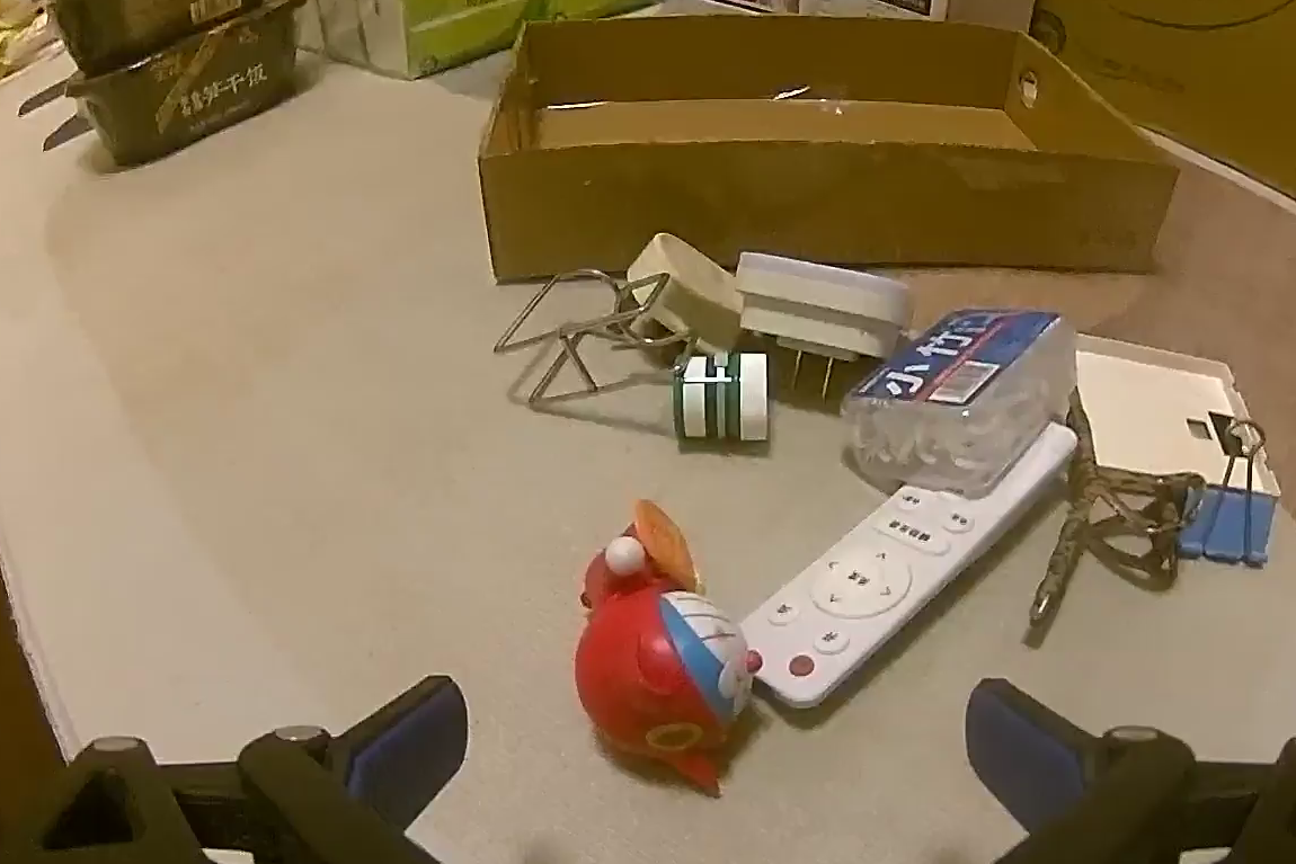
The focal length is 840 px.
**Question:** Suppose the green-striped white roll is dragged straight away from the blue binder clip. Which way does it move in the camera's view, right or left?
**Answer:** left

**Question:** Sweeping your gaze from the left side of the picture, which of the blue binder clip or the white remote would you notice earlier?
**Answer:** the white remote

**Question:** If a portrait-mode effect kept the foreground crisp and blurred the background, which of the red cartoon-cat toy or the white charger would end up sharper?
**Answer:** the red cartoon-cat toy

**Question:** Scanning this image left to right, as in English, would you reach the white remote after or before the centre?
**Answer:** after

